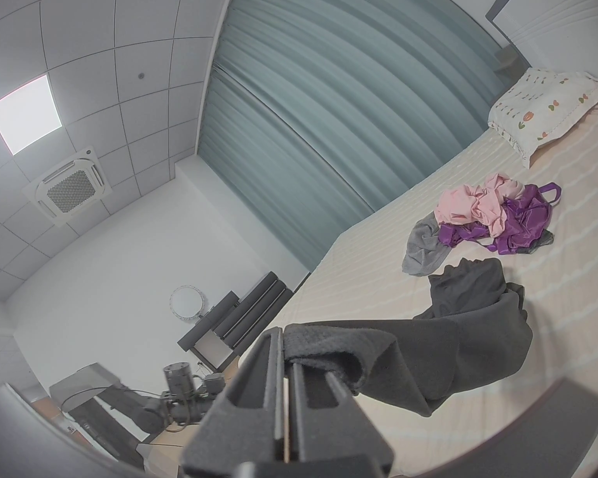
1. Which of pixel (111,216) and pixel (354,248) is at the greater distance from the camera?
Pixel (111,216)
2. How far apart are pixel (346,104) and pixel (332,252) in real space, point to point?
Approximately 4.1 feet
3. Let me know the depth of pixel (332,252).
Approximately 5.5 feet
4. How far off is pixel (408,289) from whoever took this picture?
Approximately 2.0 feet
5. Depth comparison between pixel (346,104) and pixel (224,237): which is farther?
Pixel (224,237)
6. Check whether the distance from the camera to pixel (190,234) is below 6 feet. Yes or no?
No
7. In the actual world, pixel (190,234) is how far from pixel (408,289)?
Approximately 10.4 feet
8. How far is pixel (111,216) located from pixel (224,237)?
Approximately 6.4 feet
